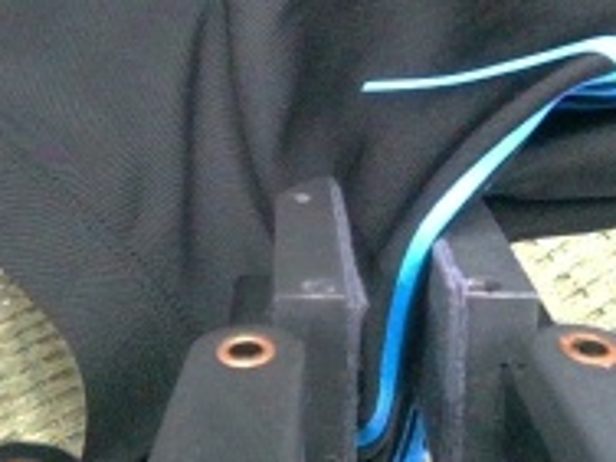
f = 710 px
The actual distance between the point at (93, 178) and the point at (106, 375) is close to 4.2 cm.
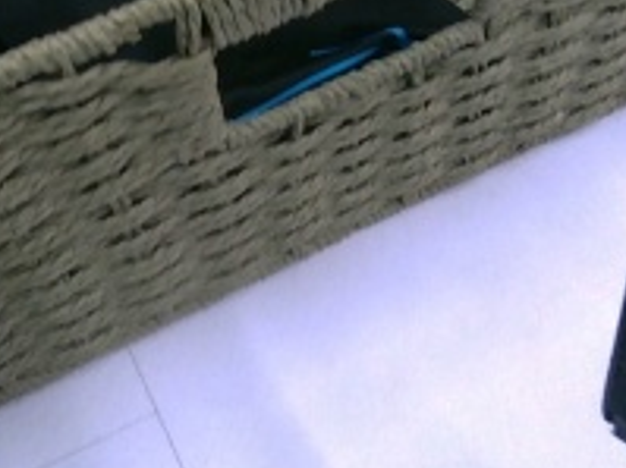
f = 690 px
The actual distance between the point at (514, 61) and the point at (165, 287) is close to 13.0 cm.
